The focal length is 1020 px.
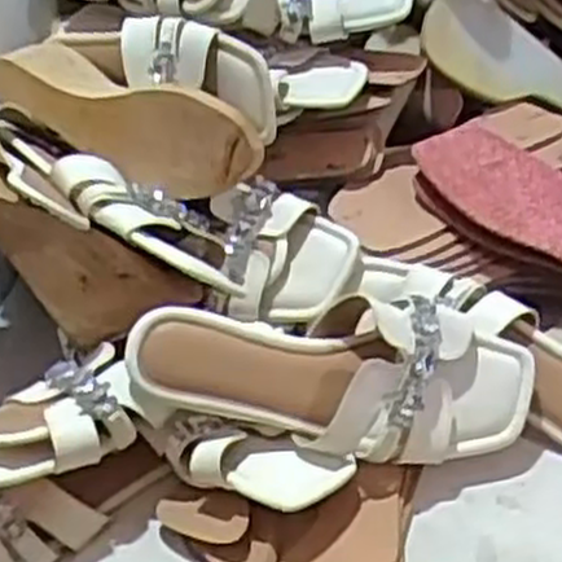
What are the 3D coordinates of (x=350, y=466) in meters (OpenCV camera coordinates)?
(0.041, 0.111, 0.608)

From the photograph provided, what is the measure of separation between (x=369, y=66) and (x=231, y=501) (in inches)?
13.41

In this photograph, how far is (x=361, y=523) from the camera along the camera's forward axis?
0.613 m

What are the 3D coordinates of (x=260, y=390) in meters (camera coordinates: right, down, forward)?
(-0.012, 0.066, 0.622)

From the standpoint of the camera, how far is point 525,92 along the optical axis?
2.799ft

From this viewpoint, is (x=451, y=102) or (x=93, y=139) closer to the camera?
(x=93, y=139)

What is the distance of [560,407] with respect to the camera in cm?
63.6

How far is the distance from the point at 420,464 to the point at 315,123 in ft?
0.844

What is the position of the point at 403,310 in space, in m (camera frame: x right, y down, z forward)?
(0.074, 0.018, 0.612)

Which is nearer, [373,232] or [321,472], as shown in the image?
[321,472]

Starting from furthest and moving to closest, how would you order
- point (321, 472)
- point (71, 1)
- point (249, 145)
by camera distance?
point (71, 1)
point (249, 145)
point (321, 472)

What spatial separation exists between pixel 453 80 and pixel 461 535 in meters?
0.371

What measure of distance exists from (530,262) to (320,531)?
0.255 metres

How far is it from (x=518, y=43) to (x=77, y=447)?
19.41 inches

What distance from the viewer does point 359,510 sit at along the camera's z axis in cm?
61.9

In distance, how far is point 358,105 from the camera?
0.729 m

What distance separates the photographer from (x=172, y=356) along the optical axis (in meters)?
0.610

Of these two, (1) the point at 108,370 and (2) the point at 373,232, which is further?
(2) the point at 373,232

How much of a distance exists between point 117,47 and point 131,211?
143 mm

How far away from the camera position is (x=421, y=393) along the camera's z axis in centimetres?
60.3

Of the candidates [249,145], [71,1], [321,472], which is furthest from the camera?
[71,1]

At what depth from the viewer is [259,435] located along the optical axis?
627mm

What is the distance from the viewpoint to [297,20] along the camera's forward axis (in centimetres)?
73.2
